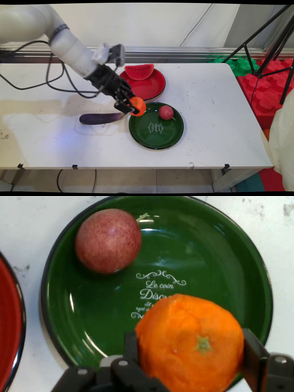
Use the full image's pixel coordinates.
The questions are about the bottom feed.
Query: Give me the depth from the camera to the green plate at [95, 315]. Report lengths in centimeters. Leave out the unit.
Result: 34.6
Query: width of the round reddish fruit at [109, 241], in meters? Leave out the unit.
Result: 0.063
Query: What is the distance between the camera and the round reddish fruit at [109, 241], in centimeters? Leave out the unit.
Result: 31.7
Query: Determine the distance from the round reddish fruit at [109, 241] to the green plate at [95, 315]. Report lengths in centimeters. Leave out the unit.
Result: 7.8
